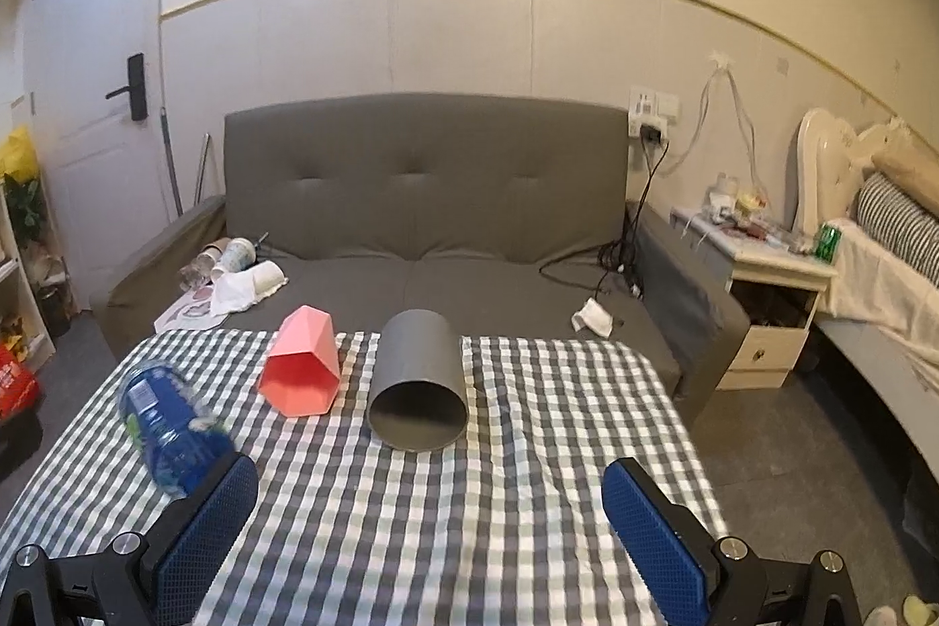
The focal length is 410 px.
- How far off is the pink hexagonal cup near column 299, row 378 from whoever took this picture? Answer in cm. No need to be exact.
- The depth is 33 cm.
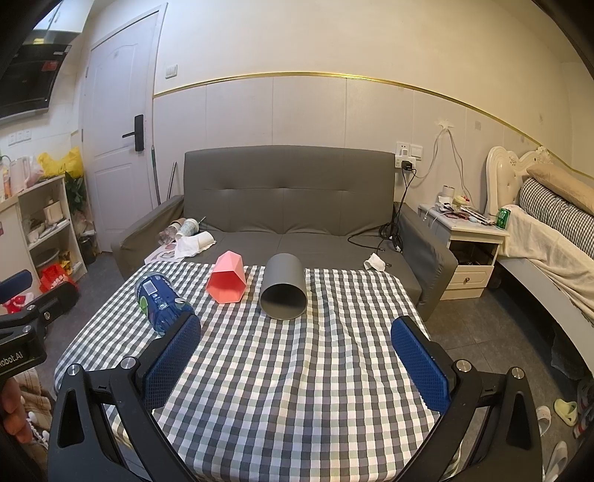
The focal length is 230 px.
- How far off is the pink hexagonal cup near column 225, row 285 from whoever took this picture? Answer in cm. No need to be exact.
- The depth is 37 cm.
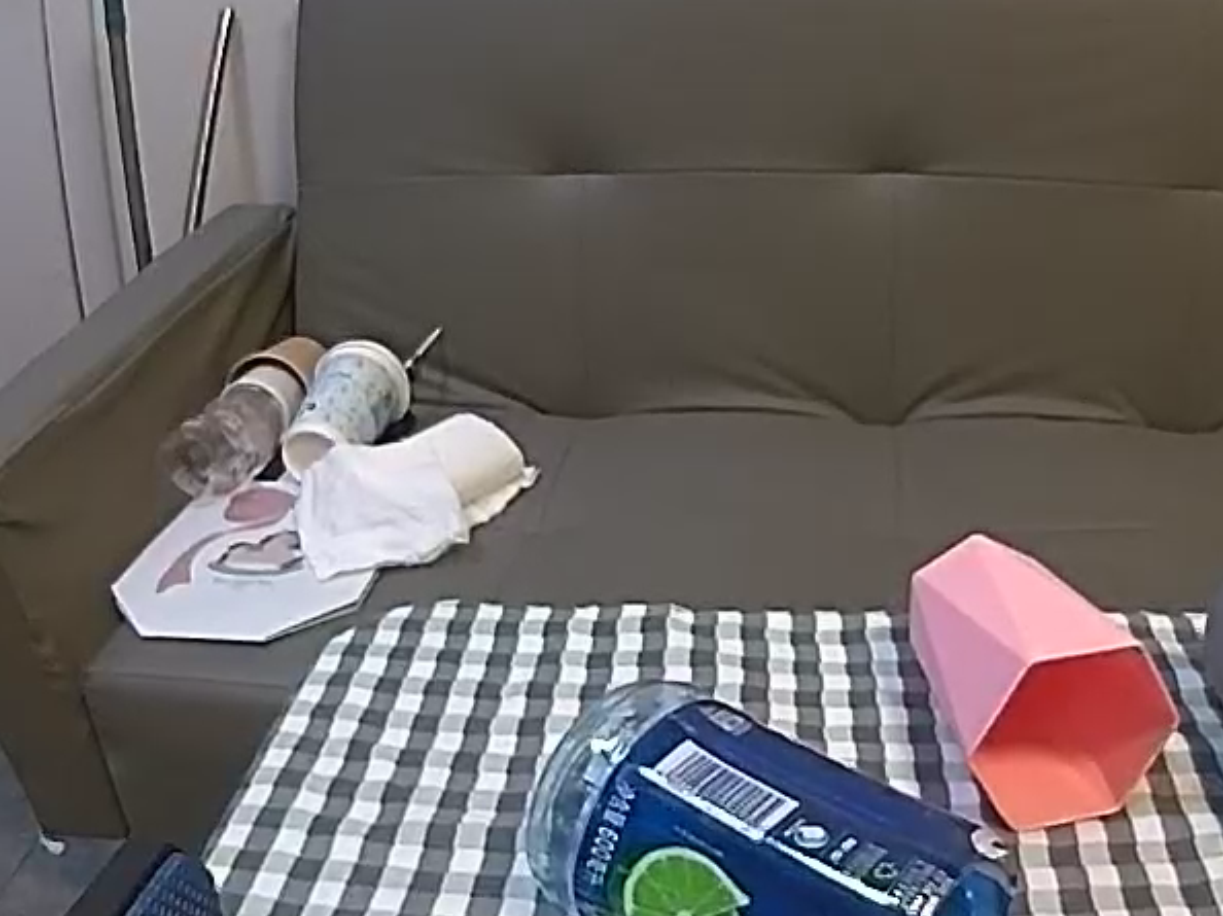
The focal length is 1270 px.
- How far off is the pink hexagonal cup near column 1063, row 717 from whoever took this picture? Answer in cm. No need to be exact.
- The depth is 39 cm.
